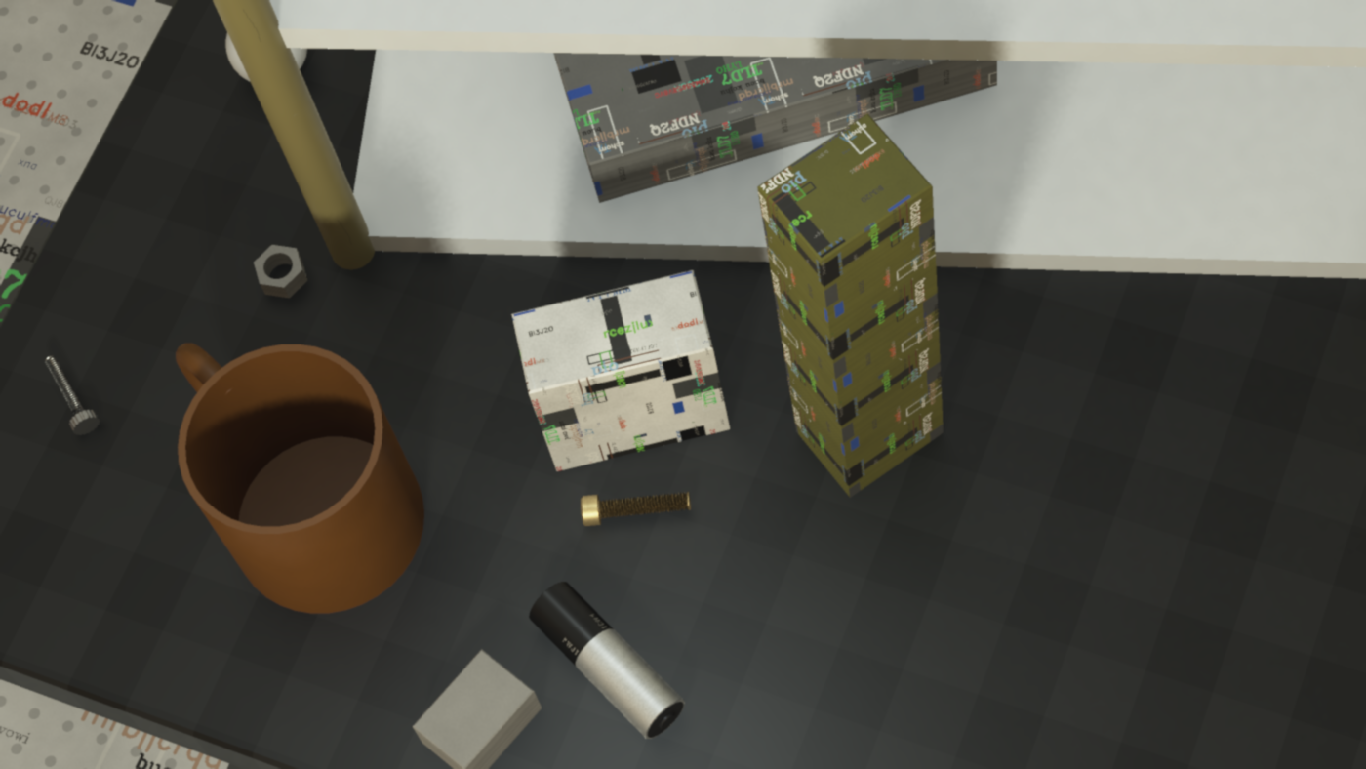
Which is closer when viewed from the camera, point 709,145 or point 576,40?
point 576,40

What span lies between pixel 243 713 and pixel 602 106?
0.955ft

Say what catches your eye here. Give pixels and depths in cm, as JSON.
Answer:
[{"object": "box", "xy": [857, 302], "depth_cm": 96.3}, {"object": "mug", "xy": [294, 467], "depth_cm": 113.1}]

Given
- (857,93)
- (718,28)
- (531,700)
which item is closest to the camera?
(718,28)

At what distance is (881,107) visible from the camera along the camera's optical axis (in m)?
1.15

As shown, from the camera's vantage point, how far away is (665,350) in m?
1.05

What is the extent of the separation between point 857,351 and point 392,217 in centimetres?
26.2

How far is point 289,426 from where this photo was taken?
112.0 cm

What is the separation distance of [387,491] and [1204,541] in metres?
0.32

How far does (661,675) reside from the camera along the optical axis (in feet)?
3.54

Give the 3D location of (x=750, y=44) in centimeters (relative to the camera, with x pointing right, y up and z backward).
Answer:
(2.5, 12.5, -100.0)

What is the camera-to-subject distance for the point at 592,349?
3.473 ft

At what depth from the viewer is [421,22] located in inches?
39.90

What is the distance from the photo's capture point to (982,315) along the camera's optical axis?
113.3 centimetres

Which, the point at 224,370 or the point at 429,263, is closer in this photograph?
the point at 224,370

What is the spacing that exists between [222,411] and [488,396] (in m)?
0.12

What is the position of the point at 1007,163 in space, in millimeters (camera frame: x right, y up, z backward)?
(137, 93, -1148)

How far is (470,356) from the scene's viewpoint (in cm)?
115.0
